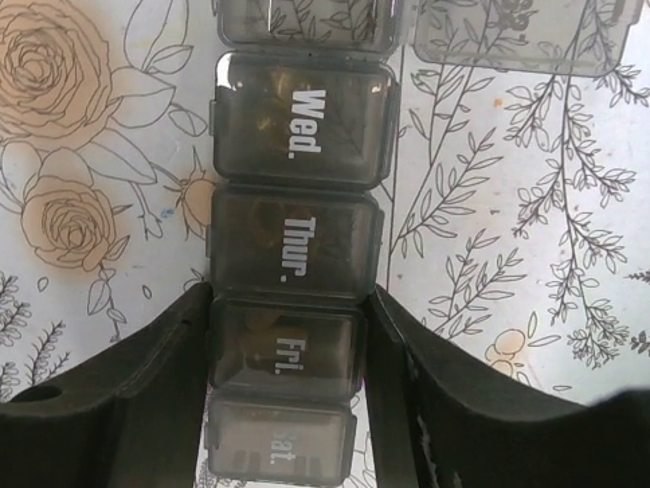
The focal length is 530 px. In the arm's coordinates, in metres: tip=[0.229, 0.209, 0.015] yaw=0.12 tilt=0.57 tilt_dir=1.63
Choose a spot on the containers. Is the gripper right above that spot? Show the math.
Containers: at (294, 242)
Going straight down, the gripper lands at: (287, 291)
Gap right in the picture ≈ 0.002 m
Gap up in the picture ≈ 0.023 m
Picture right, in the arm's axes = (cos(yaw), sin(yaw)) = (cos(0.12), sin(0.12)) = (0.993, 0.120)
Picture up, in the arm's axes = (-sin(yaw), cos(yaw)) = (-0.120, 0.993)
Move = gap right × picture right + gap up × picture up = 0.002 × (0.993, 0.120) + 0.023 × (-0.120, 0.993) = (-0.001, 0.023) m
Goal = tip + move = (0.229, 0.209) + (-0.001, 0.023) = (0.228, 0.232) m
Length of the move = √((-0.001)² + 0.023²) = 0.023 m
Lined up (within 0.02 m)? 0.023 ≥ 0.02, so no
